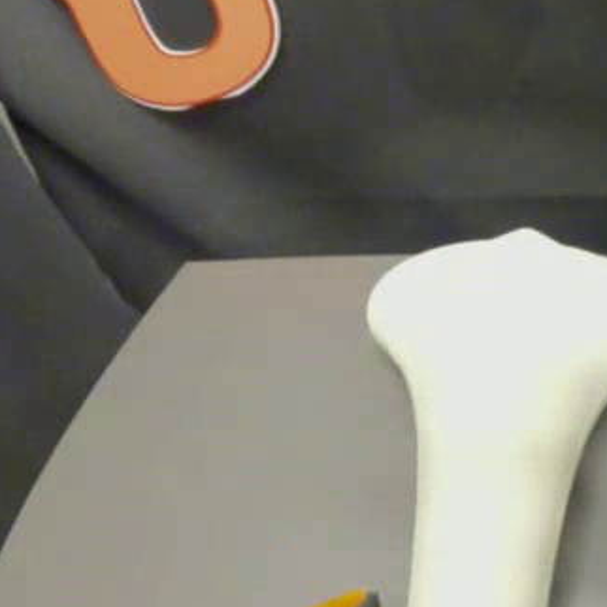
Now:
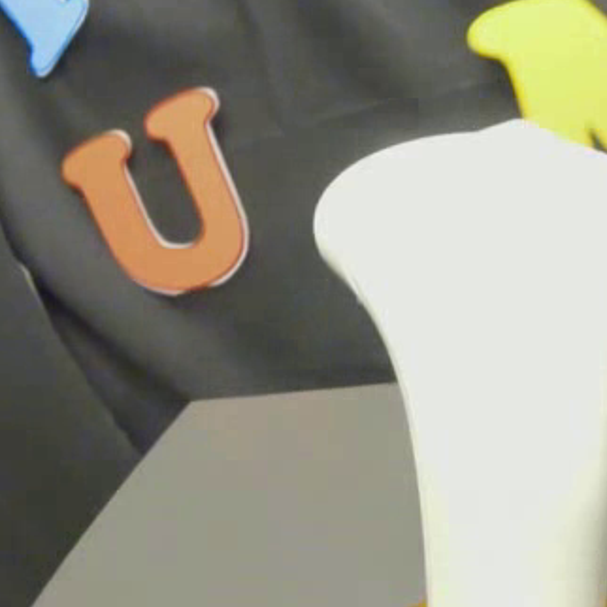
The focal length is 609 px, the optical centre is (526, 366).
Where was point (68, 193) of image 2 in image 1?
[49, 4]
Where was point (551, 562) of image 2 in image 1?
moved
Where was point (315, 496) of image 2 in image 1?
[396, 475]
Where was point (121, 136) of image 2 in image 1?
out of view
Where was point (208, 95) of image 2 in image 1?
out of view
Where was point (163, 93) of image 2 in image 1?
out of view
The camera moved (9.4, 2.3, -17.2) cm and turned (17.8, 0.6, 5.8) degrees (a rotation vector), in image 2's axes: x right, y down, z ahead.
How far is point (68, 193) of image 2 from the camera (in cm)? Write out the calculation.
Same point in image 1: (49, 4)
Lens distortion: too large to triangulate
Estimated depth ≈ 65.3 cm
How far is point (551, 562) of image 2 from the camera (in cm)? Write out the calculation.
Same point in image 1: it moved, so can't triangulate
Estimated depth ≈ 10.9 cm
